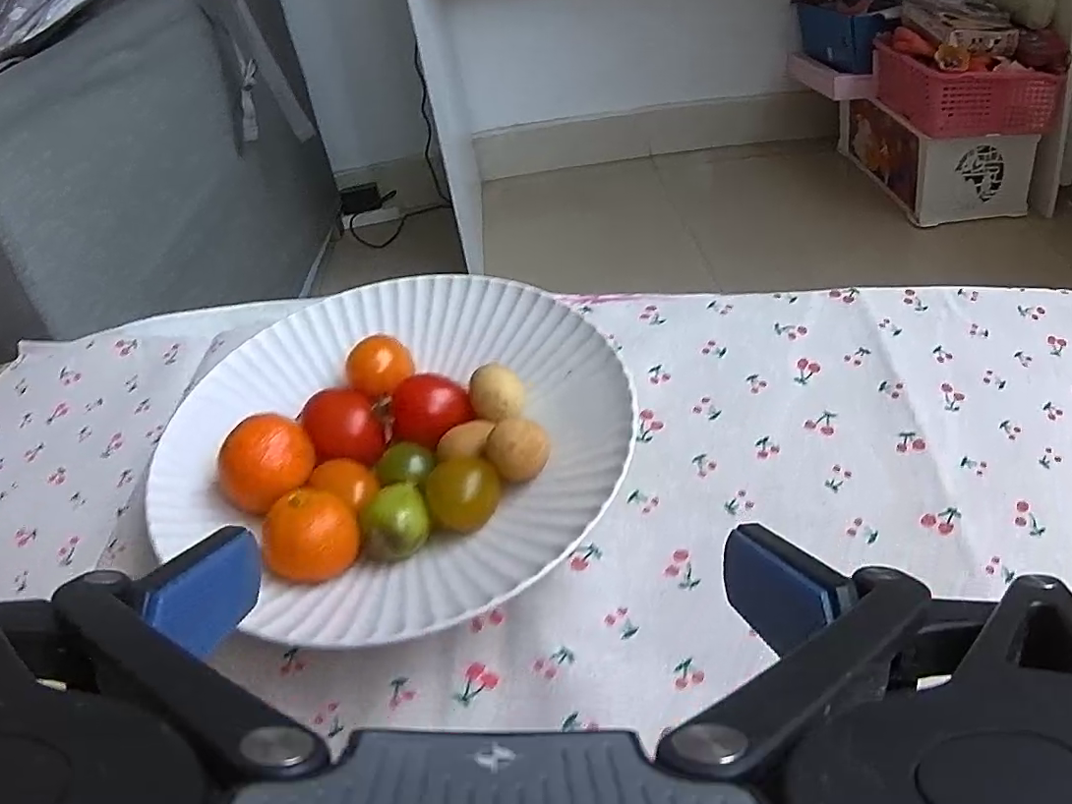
> Test: the tan round fruit at x=516, y=446 width greater than 0.01 m? Return a boolean.
true
> The white ribbed plate or the tan round fruit at x=516, y=446: which one is farther away from the camera?
white ribbed plate
